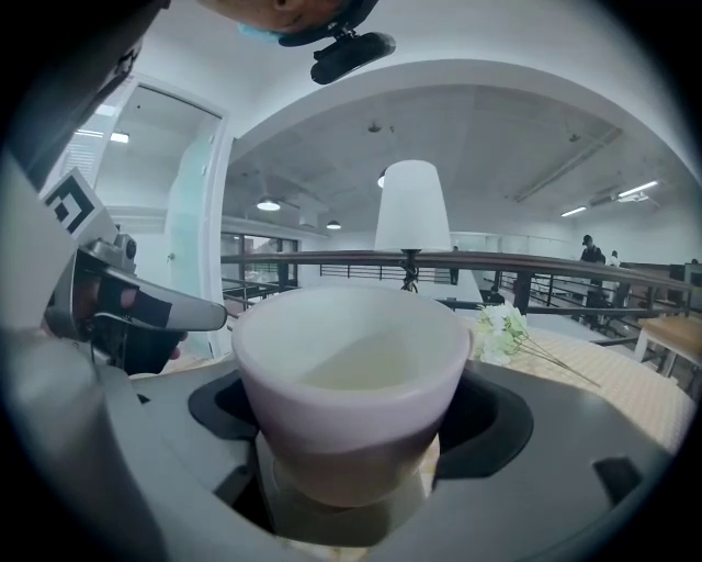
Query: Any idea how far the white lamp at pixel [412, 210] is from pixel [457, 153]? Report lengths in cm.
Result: About 386 cm, straight-line.
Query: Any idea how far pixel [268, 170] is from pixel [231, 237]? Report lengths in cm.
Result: About 210 cm, straight-line.
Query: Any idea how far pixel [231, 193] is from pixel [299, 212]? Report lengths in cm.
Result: About 193 cm, straight-line.
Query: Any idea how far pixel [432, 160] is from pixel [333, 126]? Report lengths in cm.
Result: About 217 cm, straight-line.
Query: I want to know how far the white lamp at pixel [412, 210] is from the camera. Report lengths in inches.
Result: 11 in or so.
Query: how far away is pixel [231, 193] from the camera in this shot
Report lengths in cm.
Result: Roughly 354 cm from the viewpoint.
